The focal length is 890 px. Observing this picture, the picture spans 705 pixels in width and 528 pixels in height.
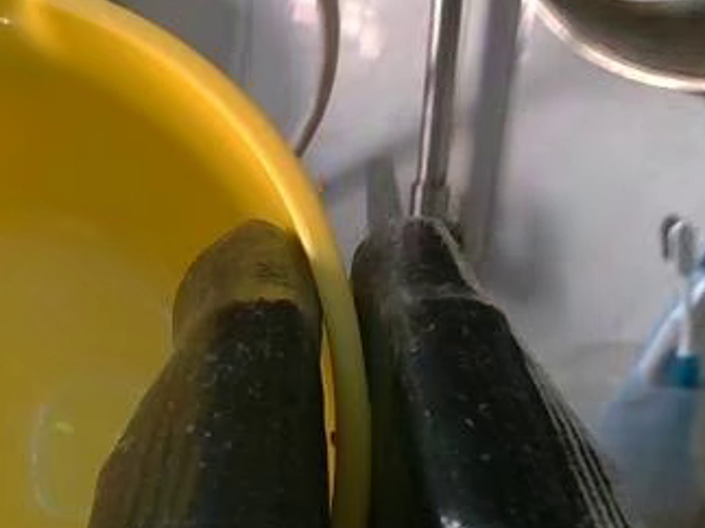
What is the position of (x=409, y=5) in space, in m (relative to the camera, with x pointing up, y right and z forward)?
(0.159, 0.034, 0.538)

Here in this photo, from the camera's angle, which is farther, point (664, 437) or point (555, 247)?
point (555, 247)

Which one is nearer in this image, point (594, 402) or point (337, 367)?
point (337, 367)

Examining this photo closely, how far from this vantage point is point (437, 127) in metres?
0.514

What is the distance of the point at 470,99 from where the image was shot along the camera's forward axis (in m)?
0.528

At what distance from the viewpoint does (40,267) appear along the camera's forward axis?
0.146m

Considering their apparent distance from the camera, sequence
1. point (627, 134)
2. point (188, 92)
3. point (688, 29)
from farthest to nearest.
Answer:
point (627, 134) → point (688, 29) → point (188, 92)

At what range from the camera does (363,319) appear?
0.083 meters

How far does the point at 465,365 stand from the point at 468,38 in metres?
0.478

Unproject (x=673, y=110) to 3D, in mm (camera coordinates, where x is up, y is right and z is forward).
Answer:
(81, 166, 476)

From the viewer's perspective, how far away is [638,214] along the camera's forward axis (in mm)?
492

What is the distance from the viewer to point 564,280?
0.518 metres

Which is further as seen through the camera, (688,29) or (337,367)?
(688,29)

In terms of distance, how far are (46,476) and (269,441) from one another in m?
0.094

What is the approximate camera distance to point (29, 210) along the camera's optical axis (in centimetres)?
14.5

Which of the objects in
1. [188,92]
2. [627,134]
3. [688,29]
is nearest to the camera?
[188,92]

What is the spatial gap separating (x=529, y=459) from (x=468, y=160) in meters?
0.481

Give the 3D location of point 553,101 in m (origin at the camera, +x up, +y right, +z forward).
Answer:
(0.092, 0.111, 0.505)

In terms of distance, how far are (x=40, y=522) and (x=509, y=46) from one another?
43.1cm

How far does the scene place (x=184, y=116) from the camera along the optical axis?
0.103m

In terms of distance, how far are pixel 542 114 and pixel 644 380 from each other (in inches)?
6.31

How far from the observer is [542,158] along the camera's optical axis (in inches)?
20.19

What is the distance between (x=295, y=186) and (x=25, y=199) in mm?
74
